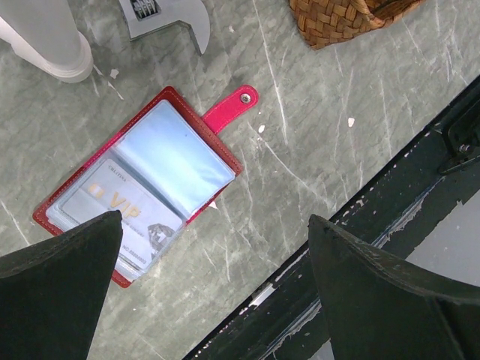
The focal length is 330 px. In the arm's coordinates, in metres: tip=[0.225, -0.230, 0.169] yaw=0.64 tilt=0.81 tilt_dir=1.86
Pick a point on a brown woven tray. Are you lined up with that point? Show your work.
Brown woven tray: at (332, 20)
Where the gripper would land if it went straight down: (166, 180)
Offset right in the picture ≈ 0.128 m
Offset up in the picture ≈ 0.132 m
Picture right, in the arm's axes = (cos(yaw), sin(yaw)) = (cos(0.64), sin(0.64)) = (0.802, 0.597)
Picture up, in the arm's axes = (-sin(yaw), cos(yaw)) = (-0.597, 0.802)
Move = offset right * picture right + offset up * picture up = 0.128 * (0.802, 0.597) + 0.132 * (-0.597, 0.802) = (0.024, 0.182) m
New position = tip + move = (0.225, -0.230) + (0.024, 0.182) = (0.249, -0.048) m
Distance to move = sqrt(0.024^2 + 0.182^2) = 0.184 m
Lined up (within 0.02 m)? 0.184 >= 0.02, so no
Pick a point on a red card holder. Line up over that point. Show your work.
Red card holder: at (207, 125)
Where the gripper would land if it went straight down: (166, 180)
Offset right in the picture ≈ 0.038 m
Offset up in the picture ≈ 0.048 m
Picture right, in the arm's axes = (cos(yaw), sin(yaw)) = (cos(0.64), sin(0.64)) = (0.802, 0.597)
Picture up, in the arm's axes = (-sin(yaw), cos(yaw)) = (-0.597, 0.802)
Move = offset right * picture right + offset up * picture up = 0.038 * (0.802, 0.597) + 0.048 * (-0.597, 0.802) = (0.002, 0.061) m
New position = tip + move = (0.225, -0.230) + (0.002, 0.061) = (0.227, -0.169) m
Distance to move = sqrt(0.002^2 + 0.061^2) = 0.061 m
Already lined up (within 0.02 m)? 0.061 >= 0.02, so no
